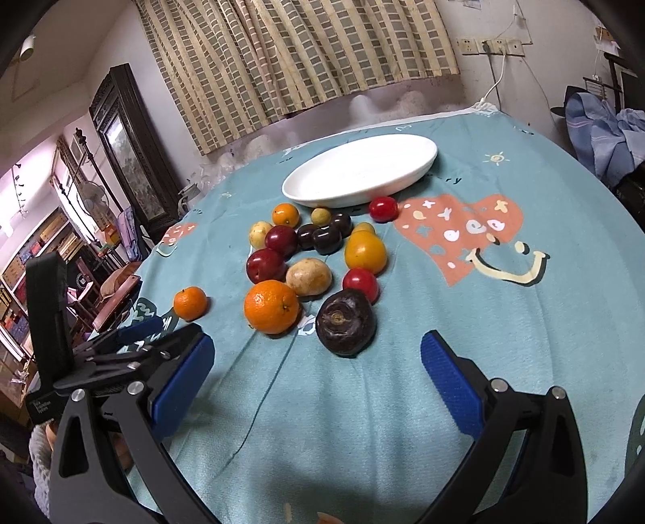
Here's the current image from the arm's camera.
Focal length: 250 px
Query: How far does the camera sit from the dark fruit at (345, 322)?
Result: 6.6 inches
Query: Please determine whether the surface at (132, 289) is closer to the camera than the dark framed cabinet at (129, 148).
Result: Yes
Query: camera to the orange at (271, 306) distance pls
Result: 7.5 inches
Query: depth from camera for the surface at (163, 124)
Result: 49.9 inches
